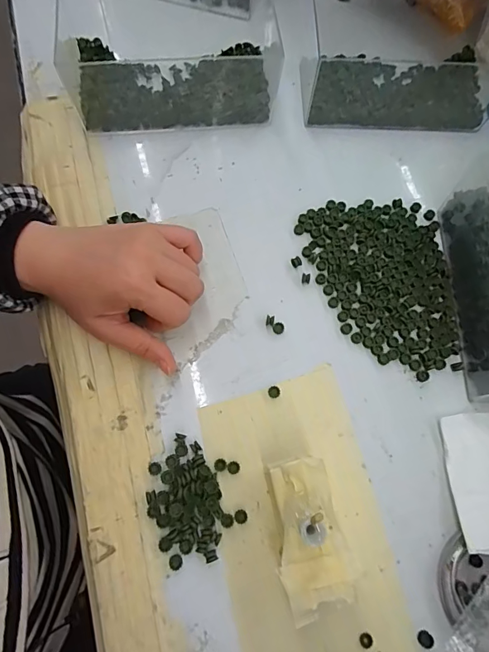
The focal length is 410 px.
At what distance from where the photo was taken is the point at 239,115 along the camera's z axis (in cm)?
37.6

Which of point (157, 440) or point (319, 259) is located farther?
point (319, 259)

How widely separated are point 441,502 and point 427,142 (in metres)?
0.319

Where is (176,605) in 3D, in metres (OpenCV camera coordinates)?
(-0.043, 0.178, 0.261)

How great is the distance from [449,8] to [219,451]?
0.503 meters

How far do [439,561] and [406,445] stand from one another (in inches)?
3.00

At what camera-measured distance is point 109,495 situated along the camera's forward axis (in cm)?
28.0

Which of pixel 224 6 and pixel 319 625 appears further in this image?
pixel 224 6

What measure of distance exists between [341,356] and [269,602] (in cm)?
17.5

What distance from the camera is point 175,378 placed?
0.309 m

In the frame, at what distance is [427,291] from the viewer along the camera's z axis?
33.7cm

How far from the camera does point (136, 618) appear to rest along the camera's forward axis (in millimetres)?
256

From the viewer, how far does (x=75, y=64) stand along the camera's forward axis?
38.7 centimetres

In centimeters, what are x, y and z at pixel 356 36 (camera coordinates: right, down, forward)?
(12.8, -33.1, 46.8)

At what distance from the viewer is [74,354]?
0.306 m

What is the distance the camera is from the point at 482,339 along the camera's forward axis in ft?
0.986

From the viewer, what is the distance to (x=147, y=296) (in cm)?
26.9

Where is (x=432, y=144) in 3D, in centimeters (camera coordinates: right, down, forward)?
(17.9, -17.2, 39.0)

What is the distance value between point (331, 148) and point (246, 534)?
1.089 feet

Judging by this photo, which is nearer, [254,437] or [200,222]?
[254,437]

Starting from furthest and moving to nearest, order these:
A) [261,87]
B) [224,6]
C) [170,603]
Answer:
1. [224,6]
2. [261,87]
3. [170,603]

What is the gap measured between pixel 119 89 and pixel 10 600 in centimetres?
38.8

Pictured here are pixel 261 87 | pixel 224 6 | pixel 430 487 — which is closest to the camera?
pixel 430 487
